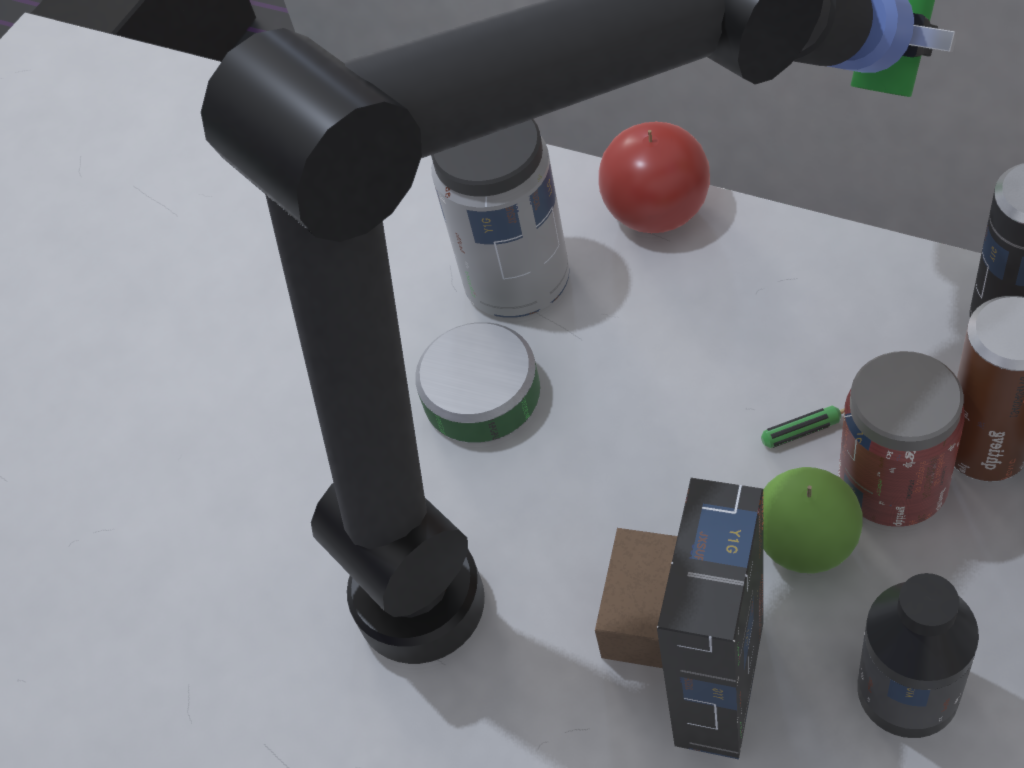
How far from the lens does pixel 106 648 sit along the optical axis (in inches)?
35.62

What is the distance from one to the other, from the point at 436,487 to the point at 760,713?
0.27m

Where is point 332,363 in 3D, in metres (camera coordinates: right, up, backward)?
(-0.086, 0.010, -0.654)

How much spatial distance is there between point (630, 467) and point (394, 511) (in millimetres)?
225

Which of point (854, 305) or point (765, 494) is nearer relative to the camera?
point (765, 494)

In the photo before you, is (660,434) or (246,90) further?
(660,434)

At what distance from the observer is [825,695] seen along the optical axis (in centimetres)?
81.4

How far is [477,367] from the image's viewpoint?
0.95m

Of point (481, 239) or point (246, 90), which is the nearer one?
point (246, 90)

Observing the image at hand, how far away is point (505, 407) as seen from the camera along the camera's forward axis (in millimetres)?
926

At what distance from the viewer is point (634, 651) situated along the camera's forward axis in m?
0.83

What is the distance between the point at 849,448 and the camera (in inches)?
32.64

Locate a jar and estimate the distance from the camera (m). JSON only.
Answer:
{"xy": [504, 220], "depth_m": 0.915}

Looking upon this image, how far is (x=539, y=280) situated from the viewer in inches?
38.47

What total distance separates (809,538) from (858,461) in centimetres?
5.6

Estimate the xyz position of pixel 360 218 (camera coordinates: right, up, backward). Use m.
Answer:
(-0.064, 0.070, -0.576)

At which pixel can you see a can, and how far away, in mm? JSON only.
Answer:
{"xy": [478, 382], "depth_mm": 939}

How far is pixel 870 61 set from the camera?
0.79 meters

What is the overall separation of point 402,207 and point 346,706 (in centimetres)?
41.6
